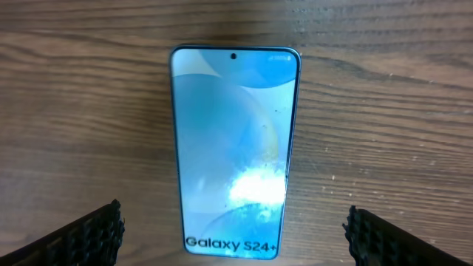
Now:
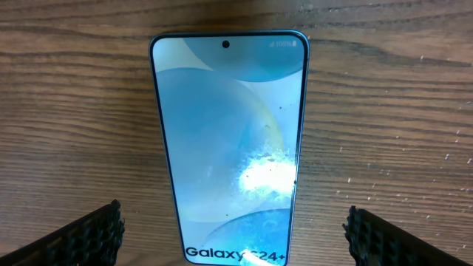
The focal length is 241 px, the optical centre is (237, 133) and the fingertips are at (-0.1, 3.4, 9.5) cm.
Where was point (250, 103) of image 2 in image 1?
[250, 107]
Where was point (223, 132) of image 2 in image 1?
[227, 131]
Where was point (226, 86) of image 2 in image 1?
[231, 91]
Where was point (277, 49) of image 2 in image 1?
[275, 62]
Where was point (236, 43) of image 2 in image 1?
[242, 55]
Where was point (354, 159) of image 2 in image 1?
[337, 158]
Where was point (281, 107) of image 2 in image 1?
[276, 110]
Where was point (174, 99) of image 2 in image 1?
[187, 100]
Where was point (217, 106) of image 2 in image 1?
[223, 107]
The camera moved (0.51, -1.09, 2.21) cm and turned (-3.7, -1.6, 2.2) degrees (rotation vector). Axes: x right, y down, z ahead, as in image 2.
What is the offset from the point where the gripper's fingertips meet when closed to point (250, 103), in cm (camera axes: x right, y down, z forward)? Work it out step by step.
In image 1: (250, 107)
Lens distortion: small
Without the rotation = (250, 107) rotated by (3.7, 1.6, -2.2) degrees = (256, 90)
Disparity in y = 90 − 103 = -13 px
Pixels from centre = 90 − 133 = -43 px
Depth = (focal length × move down − pixels from centre × move ahead) ÷ disparity = (241 × (-1.09) − (-43) × 2.21) ÷ (-13) = (-262.69 − (-95.03)) ÷ (-13) = -167.66 ÷ (-13) = 12.9 cm
Right of the camera = (x − centre x) × depth ÷ focal length = (250 − 237) × 12.9 ÷ 241 = 0.7 cm
Down from the camera = (y − centre y) × depth ÷ focal length = (103 − 133) × 12.9 ÷ 241 = -1.6 cm
Offset = (right, down, depth) − fingertips = (0.7, -1.6, 12.9) − (-0.1, 3.4, 9.5) = (0.8, -5.0, 3.4) cm
Between the fingers? no
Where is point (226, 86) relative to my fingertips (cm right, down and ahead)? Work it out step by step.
In image 1: (231, 91)
Lens distortion: small
Without the rotation = (231, 91) rotated by (3.7, 1.6, -2.2) degrees = (236, 75)
Disparity in y = 75 − 86 = -11 px
Pixels from centre = 75 − 133 = -58 px
Depth = (focal length × move down − pixels from centre × move ahead) ÷ disparity = (241 × (-1.09) − (-58) × 2.21) ÷ (-11) = (-262.69 − (-128.18)) ÷ (-11) = -134.51 ÷ (-11) = 12.2 cm
Right of the camera = (x − centre x) × depth ÷ focal length = (226 − 237) × 12.2 ÷ 241 = -0.6 cm
Down from the camera = (y − centre y) × depth ÷ focal length = (86 − 133) × 12.2 ÷ 241 = -2.4 cm
Offset = (right, down, depth) − fingertips = (-0.6, -2.4, 12.2) − (-0.1, 3.4, 9.5) = (-0.5, -5.8, 2.7) cm
Between the fingers? no
